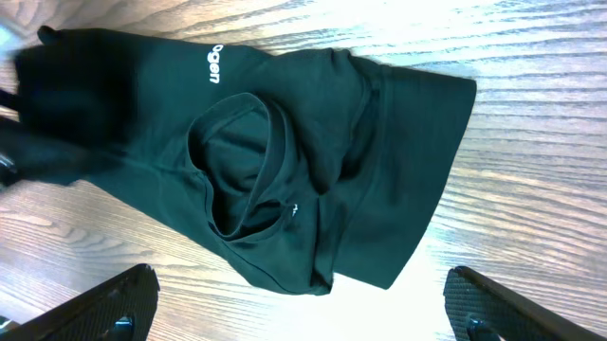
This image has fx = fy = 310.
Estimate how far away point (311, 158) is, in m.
0.241
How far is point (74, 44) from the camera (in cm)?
29.1
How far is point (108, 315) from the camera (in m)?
0.072
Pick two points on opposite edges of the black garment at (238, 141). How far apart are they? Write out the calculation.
Real span ≈ 20.1 cm
Opposite edges: (229, 260), (247, 46)
Span in the image = √((247 − 229)² + (260 − 46)²) = 215 px
